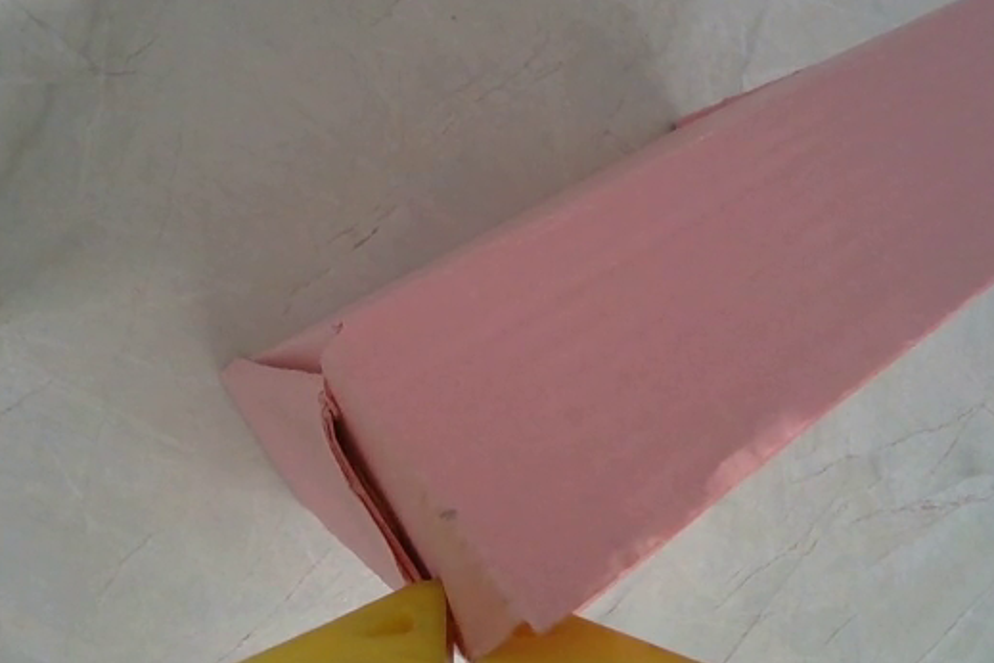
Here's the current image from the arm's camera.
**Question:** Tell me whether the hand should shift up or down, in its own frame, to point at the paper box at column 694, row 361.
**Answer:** Up.

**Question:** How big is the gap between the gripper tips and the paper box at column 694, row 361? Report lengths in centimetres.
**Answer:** 4.3 centimetres.

